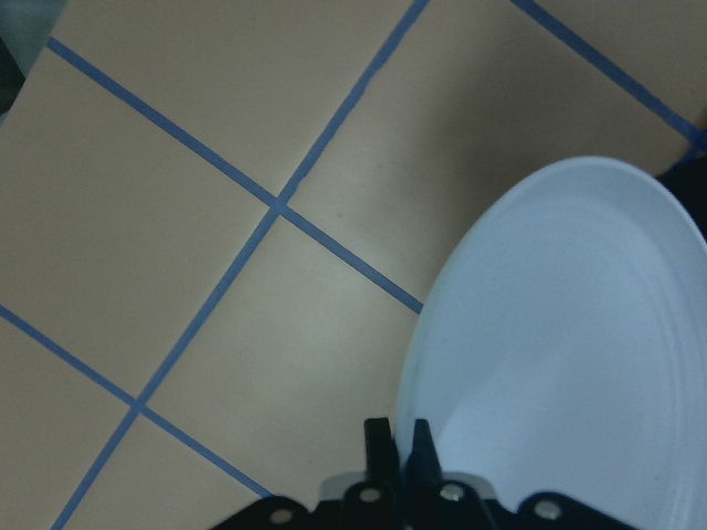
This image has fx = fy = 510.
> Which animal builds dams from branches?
The beaver
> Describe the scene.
A black gripper at the bottom edge is at the rim of a pale, smooth, plate-like object on the right. Behind it is a beige surface divided by blue lines, with dark areas at the left and right edges.
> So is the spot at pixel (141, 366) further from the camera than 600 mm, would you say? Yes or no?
no
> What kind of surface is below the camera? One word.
Tiles
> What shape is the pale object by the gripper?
It is round, appearing as an oval from this angle.
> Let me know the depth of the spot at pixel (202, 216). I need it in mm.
That's 423 mm.
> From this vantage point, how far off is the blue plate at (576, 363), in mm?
It's roughly 228 mm from the lens.
